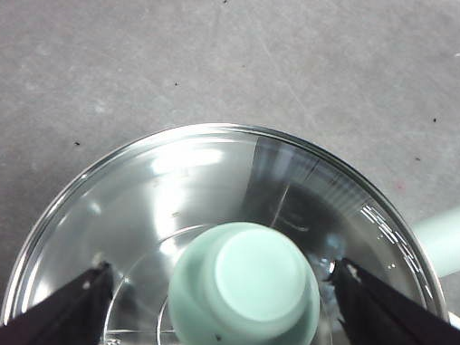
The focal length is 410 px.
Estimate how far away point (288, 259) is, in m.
0.117
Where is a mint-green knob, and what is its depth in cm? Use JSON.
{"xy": [245, 296], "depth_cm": 11.2}
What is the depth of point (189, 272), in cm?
13.3
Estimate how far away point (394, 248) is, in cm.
17.4
